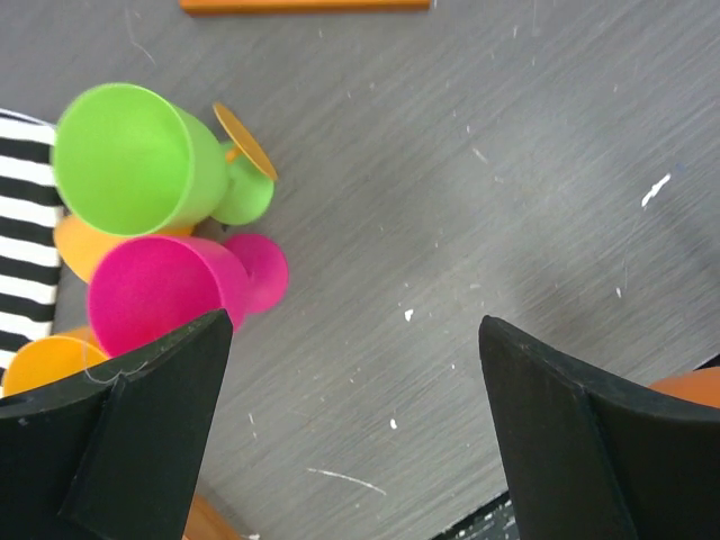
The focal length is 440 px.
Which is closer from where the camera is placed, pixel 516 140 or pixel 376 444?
pixel 516 140

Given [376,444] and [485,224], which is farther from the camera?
[376,444]

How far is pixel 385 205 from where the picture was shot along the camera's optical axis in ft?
1.288

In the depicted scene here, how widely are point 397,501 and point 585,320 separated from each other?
0.808 feet

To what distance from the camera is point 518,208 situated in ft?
1.256

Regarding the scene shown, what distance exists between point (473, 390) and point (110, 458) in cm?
36.8

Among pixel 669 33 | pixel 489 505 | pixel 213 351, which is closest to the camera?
pixel 213 351

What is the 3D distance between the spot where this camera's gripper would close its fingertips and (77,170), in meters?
0.209

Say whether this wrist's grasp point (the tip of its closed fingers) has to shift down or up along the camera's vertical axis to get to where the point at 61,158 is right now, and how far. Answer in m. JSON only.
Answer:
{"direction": "up", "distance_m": 0.081}

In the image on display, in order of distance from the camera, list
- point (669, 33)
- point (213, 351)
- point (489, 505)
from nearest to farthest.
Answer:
1. point (213, 351)
2. point (669, 33)
3. point (489, 505)

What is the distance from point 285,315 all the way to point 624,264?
12.05 inches

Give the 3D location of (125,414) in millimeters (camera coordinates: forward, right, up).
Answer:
(83, -44, -27)

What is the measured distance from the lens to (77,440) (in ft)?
0.225

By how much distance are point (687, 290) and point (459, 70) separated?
0.900ft

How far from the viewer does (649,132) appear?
36.6 centimetres

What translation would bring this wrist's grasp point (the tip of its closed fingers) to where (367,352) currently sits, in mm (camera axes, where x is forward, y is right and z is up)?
(261, 9, -58)

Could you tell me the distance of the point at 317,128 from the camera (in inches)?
15.35

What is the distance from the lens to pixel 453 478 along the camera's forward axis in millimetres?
418

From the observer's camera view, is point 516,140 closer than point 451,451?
Yes

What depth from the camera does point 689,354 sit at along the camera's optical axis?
38.5cm

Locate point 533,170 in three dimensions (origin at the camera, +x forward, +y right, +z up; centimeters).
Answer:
(37.8, 14.9, 8.7)

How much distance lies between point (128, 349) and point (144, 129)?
13.9 centimetres

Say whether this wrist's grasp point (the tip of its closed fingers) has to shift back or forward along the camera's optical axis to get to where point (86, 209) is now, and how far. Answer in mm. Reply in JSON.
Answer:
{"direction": "forward", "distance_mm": 102}

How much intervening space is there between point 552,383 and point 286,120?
354 millimetres

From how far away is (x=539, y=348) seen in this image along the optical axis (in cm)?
11.0

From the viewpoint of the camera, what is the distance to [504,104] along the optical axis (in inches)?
14.70

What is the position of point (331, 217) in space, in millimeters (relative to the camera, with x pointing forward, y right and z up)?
(399, -26, 49)
